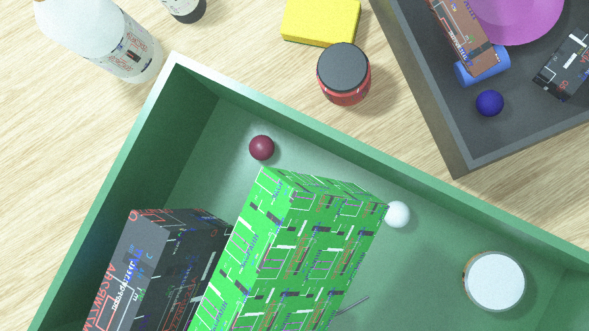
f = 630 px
- How far is the ball @ <490, 103> from me, looking through this camera? No need to be exact.
- About 897 mm
- How far is point <308, 275> from me, looking through this camera? No need to be exact.
- About 691 mm
- How far is the sponge @ <321, 22> from me, looking through this camera? No need to be exact.
- About 944 mm
